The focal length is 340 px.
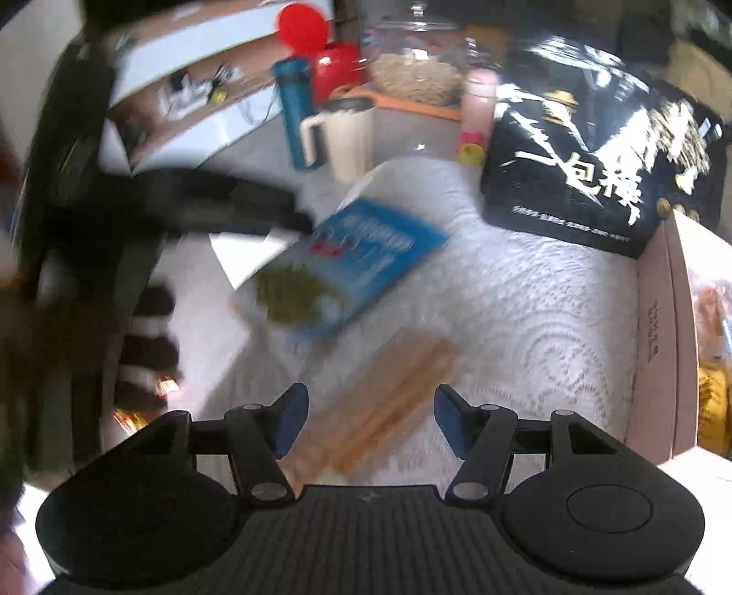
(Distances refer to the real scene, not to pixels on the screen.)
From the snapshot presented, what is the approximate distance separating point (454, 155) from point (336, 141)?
0.801 ft

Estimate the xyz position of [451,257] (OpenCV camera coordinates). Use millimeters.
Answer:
(61, -39, 247)

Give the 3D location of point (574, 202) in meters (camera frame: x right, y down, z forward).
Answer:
(0.161, -0.085, 0.224)

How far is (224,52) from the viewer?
4.920ft

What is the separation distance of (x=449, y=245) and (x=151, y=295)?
8.15 inches

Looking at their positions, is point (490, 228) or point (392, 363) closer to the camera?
point (392, 363)

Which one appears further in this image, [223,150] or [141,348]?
[223,150]

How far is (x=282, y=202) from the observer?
16.4 centimetres

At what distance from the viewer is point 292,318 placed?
20.5 centimetres

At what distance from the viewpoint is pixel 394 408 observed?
6.61 inches

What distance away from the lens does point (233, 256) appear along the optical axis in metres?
0.601

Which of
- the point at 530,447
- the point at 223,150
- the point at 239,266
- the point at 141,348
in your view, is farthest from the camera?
the point at 223,150

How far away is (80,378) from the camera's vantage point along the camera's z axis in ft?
0.323

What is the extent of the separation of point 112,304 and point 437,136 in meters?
0.698

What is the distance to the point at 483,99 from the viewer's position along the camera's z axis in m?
0.522

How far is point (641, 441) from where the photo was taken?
0.439 ft

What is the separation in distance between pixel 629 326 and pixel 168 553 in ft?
0.922

